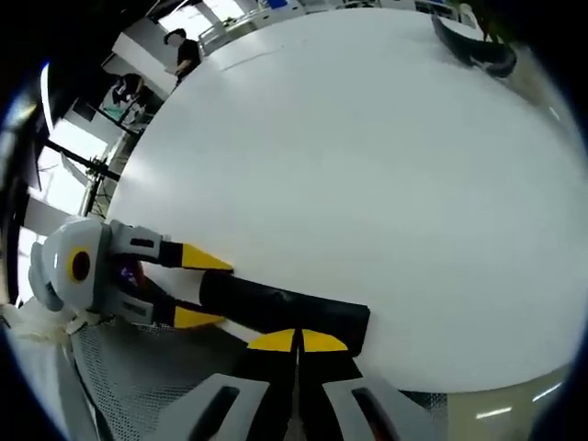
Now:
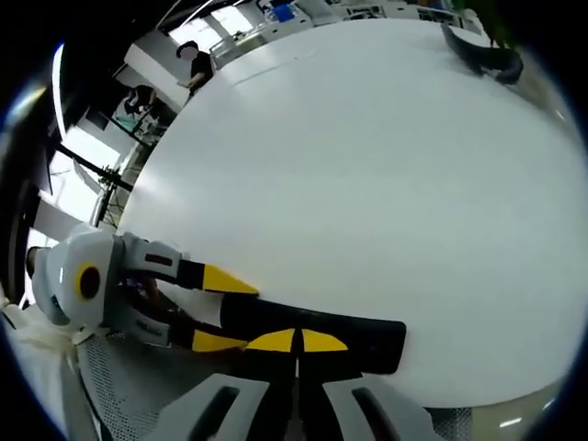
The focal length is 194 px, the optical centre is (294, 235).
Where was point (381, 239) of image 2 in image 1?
[351, 219]
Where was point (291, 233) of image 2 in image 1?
[266, 215]
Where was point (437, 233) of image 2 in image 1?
[408, 215]
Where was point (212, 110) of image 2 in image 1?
[197, 97]
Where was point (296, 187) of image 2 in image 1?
[271, 171]
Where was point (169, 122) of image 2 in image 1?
[156, 110]
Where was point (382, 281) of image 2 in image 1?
[351, 260]
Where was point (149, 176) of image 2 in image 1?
[135, 164]
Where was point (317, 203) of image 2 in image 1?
[290, 185]
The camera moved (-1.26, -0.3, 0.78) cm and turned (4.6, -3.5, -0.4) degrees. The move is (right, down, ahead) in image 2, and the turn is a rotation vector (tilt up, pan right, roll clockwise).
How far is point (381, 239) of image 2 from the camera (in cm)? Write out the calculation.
Same point in image 1: (351, 219)
Lens distortion: too large to triangulate
Depth ≈ 13.6 cm
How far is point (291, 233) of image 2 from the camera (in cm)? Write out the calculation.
Same point in image 1: (266, 215)
Lens distortion: small
Without the rotation = (266, 215) rotated by (-4.6, 3.5, 0.4) degrees = (278, 231)
Shift in x = 278 - 291 = -13 px
Pixels from centre = 278 - 294 = -16 px
Depth = (focal length × move right - pixels from centre × move ahead) / shift = (194 × (-1.26) - (-16) × 0.78) / (-13) = (-244.44 - (-12.48)) / (-13) = -231.96 / (-13) = 17.8 cm
